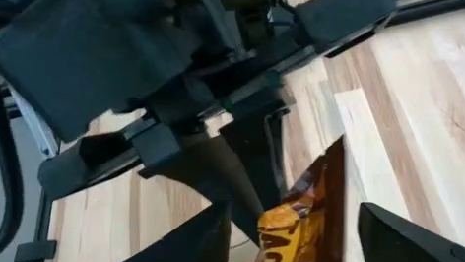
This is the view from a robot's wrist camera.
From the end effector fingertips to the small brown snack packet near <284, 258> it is 0.039 metres.
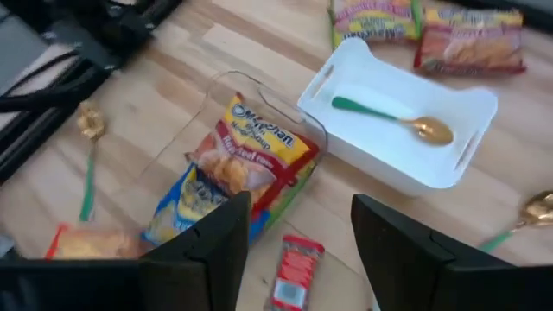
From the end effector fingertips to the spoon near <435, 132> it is 0.336 metres.
